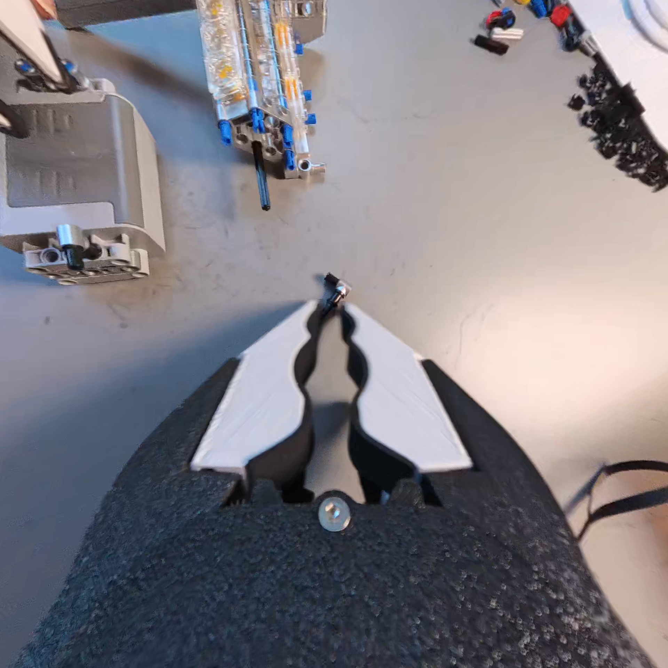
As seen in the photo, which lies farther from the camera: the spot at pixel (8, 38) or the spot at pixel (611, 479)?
spot at pixel (611, 479)

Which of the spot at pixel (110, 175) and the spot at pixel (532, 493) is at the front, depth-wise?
spot at pixel (532, 493)

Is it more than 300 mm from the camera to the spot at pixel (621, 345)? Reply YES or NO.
NO.

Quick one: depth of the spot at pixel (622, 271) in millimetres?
186

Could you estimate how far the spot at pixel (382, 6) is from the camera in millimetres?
190

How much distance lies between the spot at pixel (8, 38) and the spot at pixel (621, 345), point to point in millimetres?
315

